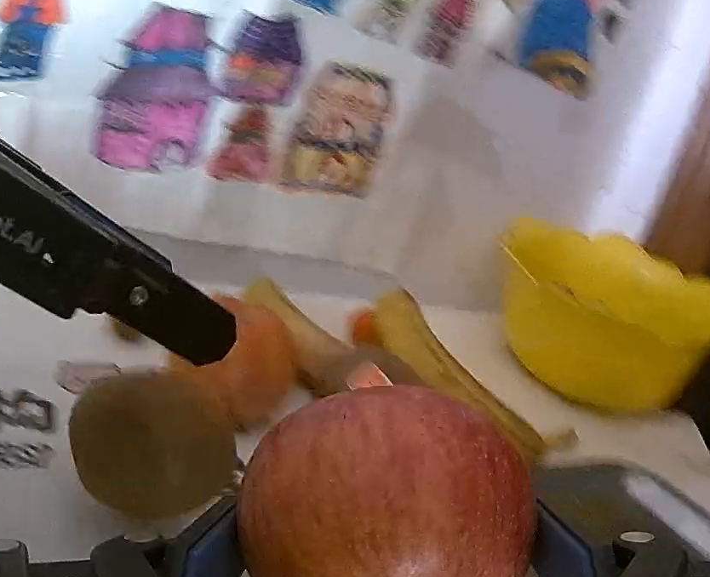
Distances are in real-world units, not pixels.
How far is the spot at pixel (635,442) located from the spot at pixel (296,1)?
0.399 meters.
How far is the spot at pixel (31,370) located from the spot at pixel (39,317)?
0.057 meters.
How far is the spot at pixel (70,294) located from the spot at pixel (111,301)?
0.011 meters.
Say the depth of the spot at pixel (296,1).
0.399 meters.
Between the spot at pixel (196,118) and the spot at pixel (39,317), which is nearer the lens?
The spot at pixel (39,317).
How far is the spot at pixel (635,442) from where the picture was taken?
0.436 meters.
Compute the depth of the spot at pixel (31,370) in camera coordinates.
0.288 meters.
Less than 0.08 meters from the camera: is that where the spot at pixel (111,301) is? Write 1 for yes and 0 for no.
0
